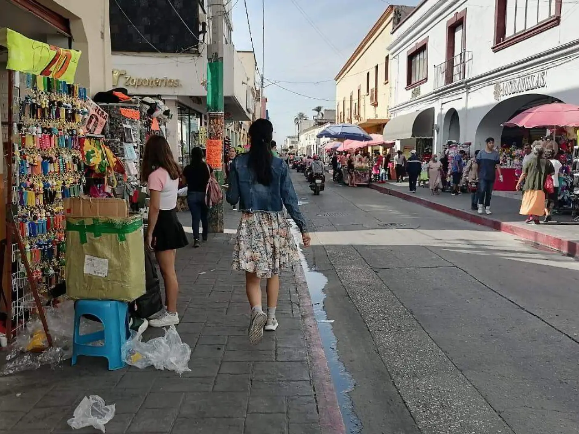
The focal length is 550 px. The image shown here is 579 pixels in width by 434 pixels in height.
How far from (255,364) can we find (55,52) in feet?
10.5

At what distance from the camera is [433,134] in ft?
83.1

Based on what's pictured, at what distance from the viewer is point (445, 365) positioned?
14.6ft

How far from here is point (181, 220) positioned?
1293 cm

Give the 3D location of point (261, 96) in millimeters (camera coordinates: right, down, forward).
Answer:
(-2117, -9053, 41327)

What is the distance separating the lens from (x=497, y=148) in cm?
1993

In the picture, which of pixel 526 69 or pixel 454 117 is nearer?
pixel 526 69

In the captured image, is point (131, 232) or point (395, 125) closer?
point (131, 232)

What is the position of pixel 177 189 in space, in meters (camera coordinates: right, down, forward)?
(-1.11, -0.27, 5.47)

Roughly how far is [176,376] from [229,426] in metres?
0.85

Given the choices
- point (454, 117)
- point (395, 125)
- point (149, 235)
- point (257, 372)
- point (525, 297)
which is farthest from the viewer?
point (395, 125)

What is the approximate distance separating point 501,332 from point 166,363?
3134mm

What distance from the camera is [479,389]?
13.1 ft

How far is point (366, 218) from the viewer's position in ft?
46.0

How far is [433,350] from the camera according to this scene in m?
4.79

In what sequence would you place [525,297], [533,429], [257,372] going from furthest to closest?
[525,297]
[257,372]
[533,429]

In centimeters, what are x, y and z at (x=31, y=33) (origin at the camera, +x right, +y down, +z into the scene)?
(-339, -240, 729)

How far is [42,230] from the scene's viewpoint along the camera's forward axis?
5.01m

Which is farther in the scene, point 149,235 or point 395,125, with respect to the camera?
point 395,125

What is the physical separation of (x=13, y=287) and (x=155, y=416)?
2.19 meters

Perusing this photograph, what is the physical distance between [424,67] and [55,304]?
79.7 feet

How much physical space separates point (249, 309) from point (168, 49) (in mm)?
12736

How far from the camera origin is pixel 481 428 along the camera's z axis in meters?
3.42
